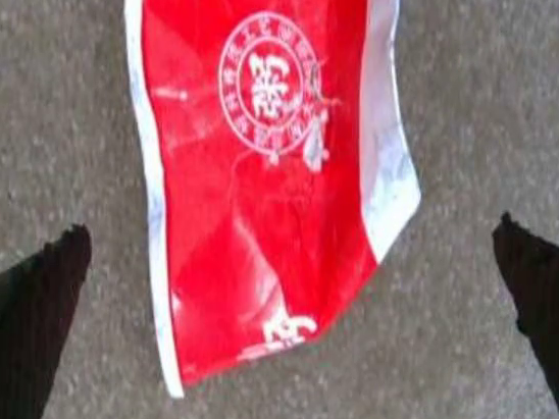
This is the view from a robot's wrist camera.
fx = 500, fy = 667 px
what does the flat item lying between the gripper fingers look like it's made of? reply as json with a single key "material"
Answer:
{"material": "thin plastic or coated paper"}
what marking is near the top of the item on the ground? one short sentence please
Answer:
there's a round white emblem with a large chinese-style character in the middle and a ring of smaller characters around it.
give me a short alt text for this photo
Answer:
crumpled red and white wrapper on gray ground
Is the distance from the camera to the spot at pixel x=51, y=354 greater than the distance to the spot at pixel x=196, y=386?
Answer:
No
Depth to the spot near x=264, y=112, please. I need it in cm.
Answer:
18.6cm
